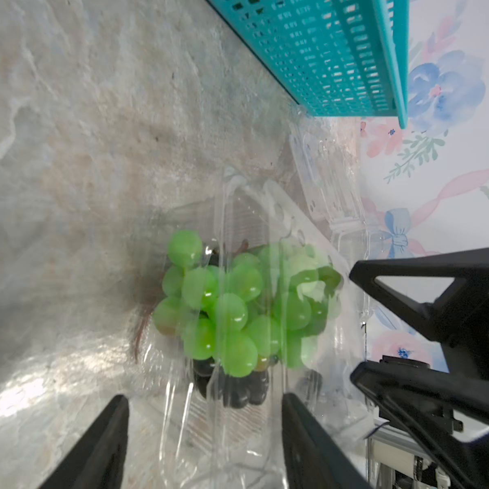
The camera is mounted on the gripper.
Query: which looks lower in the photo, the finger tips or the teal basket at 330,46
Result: The finger tips are lower in the photo.
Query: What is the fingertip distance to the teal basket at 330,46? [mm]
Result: Around 253mm, I'd say.
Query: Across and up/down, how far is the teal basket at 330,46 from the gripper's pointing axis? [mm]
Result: The gripper should go 98mm right and 124mm up.
